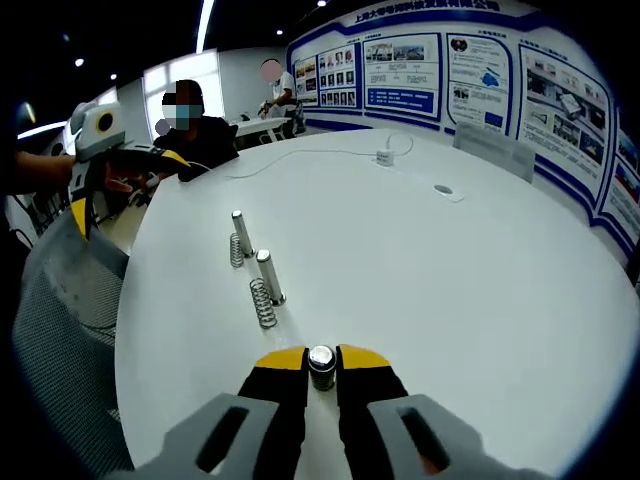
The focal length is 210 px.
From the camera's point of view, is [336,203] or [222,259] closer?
[222,259]

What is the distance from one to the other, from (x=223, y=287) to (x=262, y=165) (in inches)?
17.00

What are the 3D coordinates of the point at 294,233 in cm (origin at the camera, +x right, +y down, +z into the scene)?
(-3.9, -1.9, 27.6)

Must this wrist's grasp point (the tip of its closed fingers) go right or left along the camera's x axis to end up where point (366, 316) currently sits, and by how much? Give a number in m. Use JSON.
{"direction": "right", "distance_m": 0.033}

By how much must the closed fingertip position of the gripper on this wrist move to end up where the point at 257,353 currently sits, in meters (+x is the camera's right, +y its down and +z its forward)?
(-0.058, 0.024, 0.025)

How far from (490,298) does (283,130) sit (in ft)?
8.658

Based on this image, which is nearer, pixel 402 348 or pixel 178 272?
pixel 402 348

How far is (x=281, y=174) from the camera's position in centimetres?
45.9

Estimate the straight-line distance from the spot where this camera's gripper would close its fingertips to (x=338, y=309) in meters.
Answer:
0.059

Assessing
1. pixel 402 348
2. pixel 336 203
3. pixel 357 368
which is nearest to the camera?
pixel 357 368

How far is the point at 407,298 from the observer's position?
0.186 meters

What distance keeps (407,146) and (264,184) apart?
22.76 inches

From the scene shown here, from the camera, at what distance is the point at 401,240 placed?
0.255 metres

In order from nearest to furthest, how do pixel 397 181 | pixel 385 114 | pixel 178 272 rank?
pixel 178 272, pixel 397 181, pixel 385 114

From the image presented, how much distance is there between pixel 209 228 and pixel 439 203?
394 mm

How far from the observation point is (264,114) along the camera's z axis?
222.0cm

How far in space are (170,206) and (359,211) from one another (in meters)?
0.424

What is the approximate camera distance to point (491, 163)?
2.095 ft

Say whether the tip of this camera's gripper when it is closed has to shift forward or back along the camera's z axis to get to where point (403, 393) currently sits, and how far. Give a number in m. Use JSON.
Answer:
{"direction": "back", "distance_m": 0.068}

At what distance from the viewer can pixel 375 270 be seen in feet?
0.716

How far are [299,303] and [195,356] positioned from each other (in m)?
0.112

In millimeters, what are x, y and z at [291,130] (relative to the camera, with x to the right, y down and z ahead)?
(-406, -1480, 2345)

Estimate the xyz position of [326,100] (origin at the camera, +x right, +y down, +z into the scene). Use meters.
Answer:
(0.047, -2.512, 2.959)

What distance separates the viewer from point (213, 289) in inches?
8.03

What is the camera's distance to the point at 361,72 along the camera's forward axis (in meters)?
2.079

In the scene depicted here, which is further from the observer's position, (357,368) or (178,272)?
(178,272)

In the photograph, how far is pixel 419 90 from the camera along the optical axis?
5.321 ft
